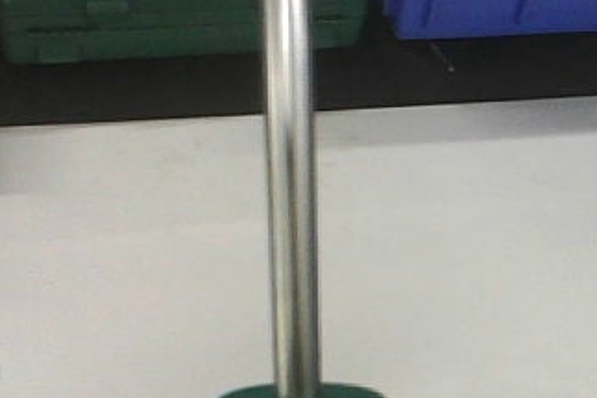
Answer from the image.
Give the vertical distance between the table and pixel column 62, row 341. approximately 0.0cm
